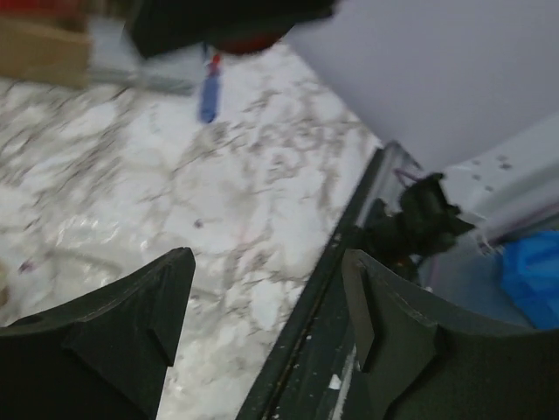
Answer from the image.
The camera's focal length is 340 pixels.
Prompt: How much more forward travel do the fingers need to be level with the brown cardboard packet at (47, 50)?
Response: Roughly 0.227 m.

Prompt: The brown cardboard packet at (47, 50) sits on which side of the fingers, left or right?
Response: Left.

